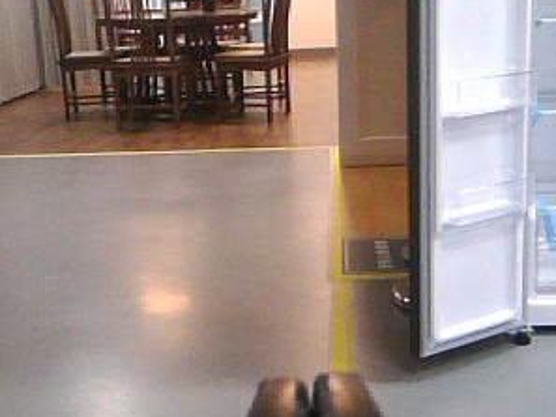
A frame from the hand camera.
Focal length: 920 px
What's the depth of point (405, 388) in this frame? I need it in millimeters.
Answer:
approximately 2279 millimeters
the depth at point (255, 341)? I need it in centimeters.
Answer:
approximately 261.6 centimeters
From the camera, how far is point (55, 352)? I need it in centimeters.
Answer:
approximately 263.3 centimeters
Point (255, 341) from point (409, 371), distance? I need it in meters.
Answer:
approximately 0.469 meters
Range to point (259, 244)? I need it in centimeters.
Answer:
approximately 358.5 centimeters
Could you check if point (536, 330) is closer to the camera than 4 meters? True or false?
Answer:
true
